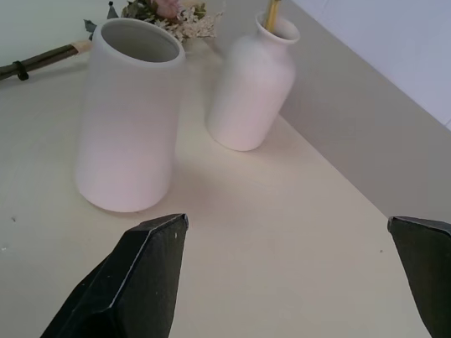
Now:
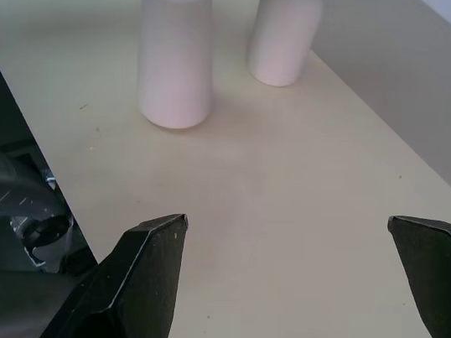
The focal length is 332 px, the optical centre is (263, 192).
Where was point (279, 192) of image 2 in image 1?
[258, 285]
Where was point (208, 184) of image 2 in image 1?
hidden
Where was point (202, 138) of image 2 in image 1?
hidden
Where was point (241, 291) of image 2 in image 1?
out of view
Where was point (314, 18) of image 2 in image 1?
[286, 84]
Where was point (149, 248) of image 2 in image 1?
on the gripper
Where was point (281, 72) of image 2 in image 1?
[247, 137]
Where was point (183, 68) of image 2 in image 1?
[142, 143]
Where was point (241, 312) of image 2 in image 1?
out of view
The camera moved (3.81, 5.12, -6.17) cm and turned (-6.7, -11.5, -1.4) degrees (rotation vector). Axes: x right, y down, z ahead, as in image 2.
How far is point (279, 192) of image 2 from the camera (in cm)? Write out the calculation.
In image 1: (258, 285)
Lens distortion: small
Corrected for the turn = (258, 285) rotated by (6.7, 11.5, 1.4) degrees = (323, 246)
Parallax in y = 246 - 192 = 54 px
Pixels from centre = 246 - 192 = 54 px
Depth = (focal length * move down - pixels from centre * move ahead) / parallax = (332 * 5.12 - 54 * (-6.17)) / 54 = (1699.84 - (-333.18)) / 54 = 2033.02 / 54 = 37.6 cm
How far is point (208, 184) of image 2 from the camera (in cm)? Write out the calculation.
In image 1: hidden, so can't triangulate
Depth by eye ~ 35.3 cm
